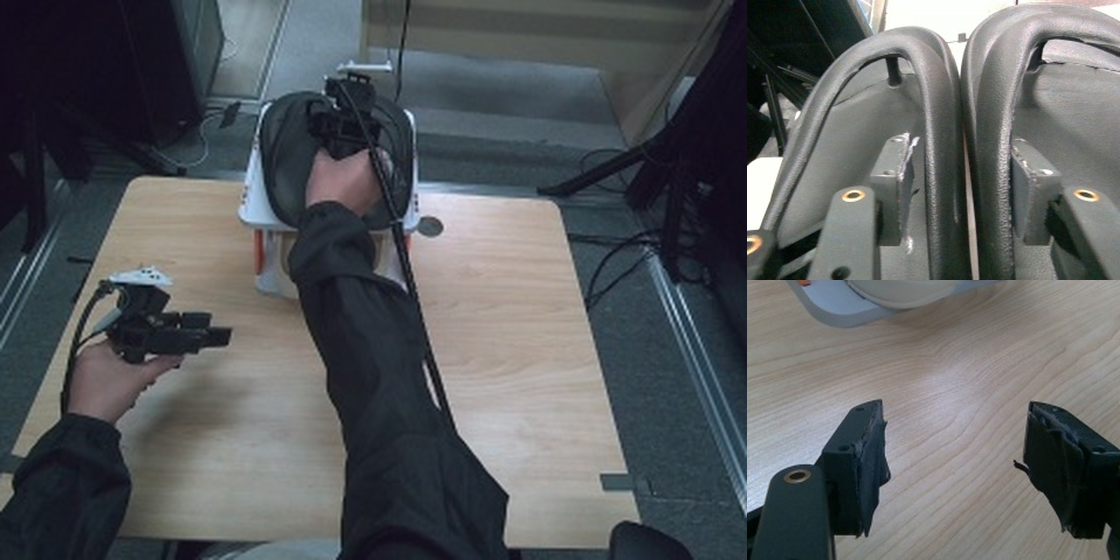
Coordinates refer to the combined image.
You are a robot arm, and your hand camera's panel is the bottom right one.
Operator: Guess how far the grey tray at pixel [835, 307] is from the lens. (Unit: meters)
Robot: It's roughly 0.191 m from the lens.
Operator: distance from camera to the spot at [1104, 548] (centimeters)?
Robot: Maybe 20.3 cm.
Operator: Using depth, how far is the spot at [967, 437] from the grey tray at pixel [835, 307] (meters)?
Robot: Approximately 0.122 m.
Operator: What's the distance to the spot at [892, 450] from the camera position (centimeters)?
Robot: It's 17.5 cm away.
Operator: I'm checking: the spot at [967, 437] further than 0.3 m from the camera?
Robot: No
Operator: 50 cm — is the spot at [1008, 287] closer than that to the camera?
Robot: Yes
